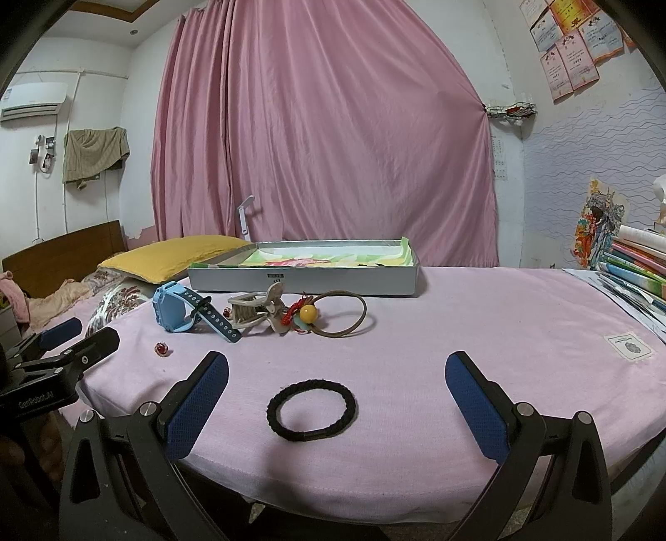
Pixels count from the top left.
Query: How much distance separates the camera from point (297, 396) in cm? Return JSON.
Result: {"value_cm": 16.2}
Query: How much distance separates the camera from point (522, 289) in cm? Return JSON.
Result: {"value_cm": 30.2}
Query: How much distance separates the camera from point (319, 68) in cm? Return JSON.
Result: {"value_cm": 113.9}
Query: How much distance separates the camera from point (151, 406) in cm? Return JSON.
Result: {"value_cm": 6.1}
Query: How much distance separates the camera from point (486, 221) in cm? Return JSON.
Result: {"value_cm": 126.6}
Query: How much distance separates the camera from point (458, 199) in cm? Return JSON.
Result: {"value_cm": 126.9}
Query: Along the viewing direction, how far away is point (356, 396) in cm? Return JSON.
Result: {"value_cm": 16.0}
